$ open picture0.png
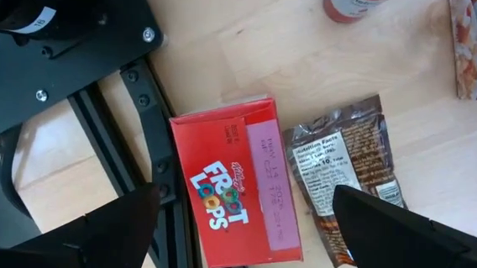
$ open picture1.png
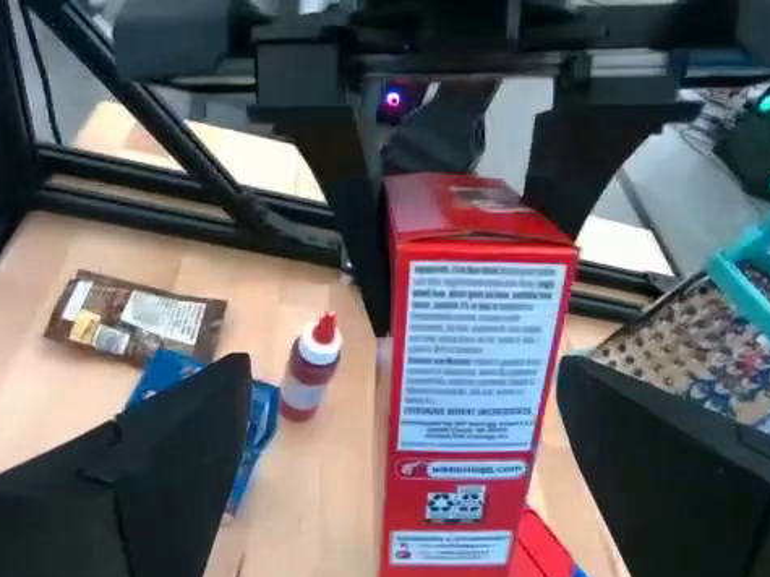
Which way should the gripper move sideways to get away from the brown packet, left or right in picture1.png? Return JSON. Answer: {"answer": "right"}
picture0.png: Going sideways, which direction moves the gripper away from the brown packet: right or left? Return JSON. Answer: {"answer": "left"}
